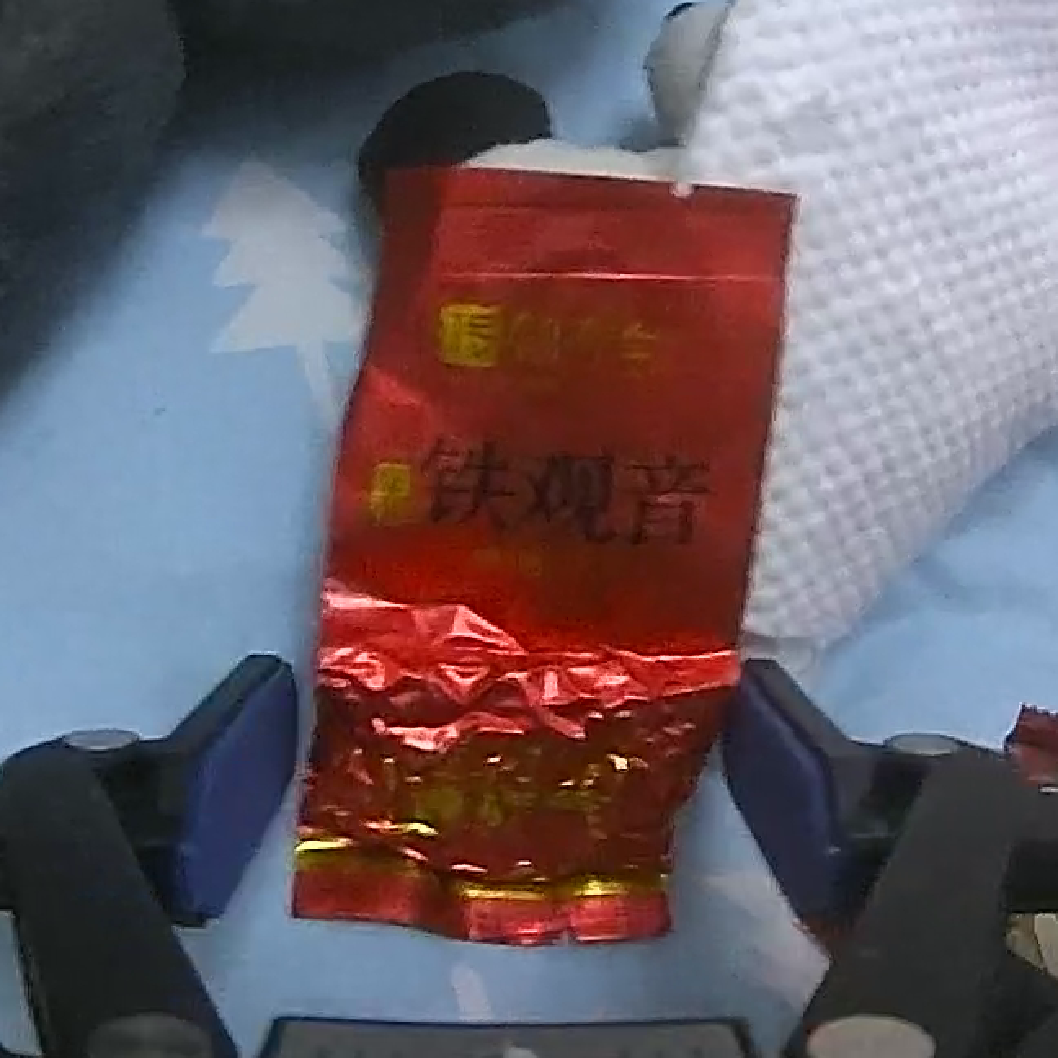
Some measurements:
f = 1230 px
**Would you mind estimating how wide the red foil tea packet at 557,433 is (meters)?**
0.049 m

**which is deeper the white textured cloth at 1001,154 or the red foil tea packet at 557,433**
the white textured cloth

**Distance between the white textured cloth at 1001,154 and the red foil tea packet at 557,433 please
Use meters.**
0.077 m

